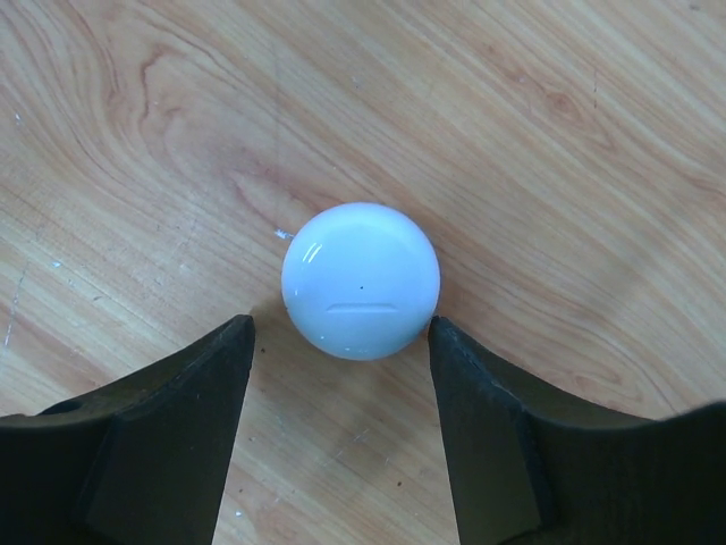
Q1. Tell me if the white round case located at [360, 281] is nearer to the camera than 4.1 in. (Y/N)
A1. N.

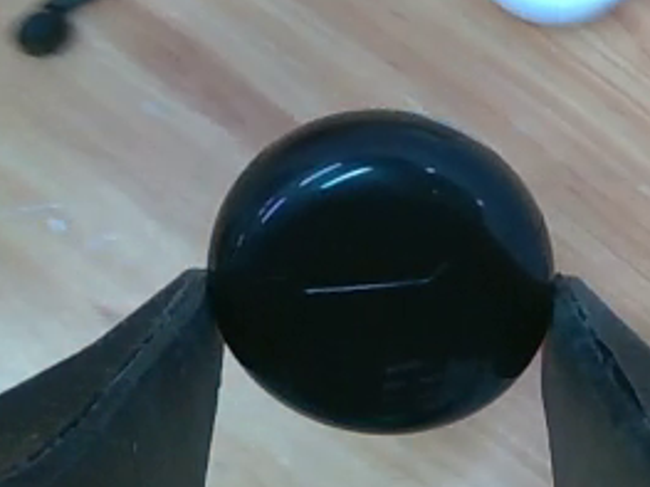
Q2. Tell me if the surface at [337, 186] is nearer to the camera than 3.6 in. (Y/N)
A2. N.

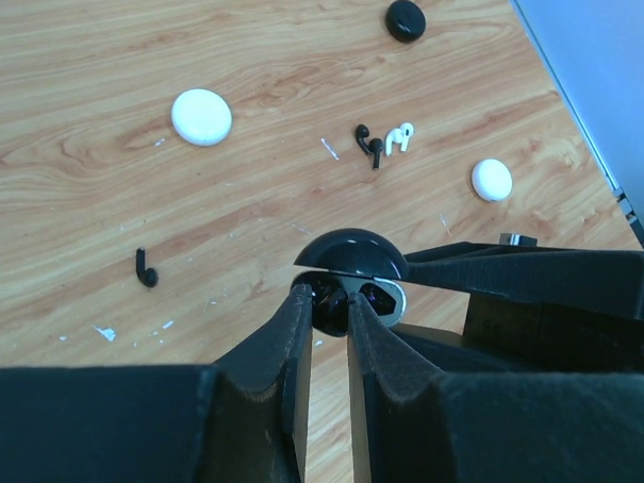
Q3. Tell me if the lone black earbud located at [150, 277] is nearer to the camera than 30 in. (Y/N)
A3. Y.

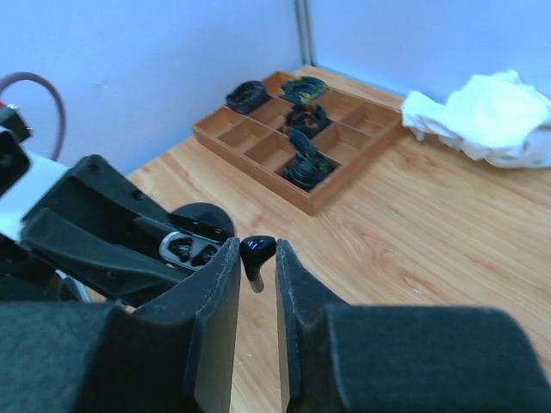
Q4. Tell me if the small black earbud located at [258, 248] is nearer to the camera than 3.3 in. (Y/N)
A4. N.

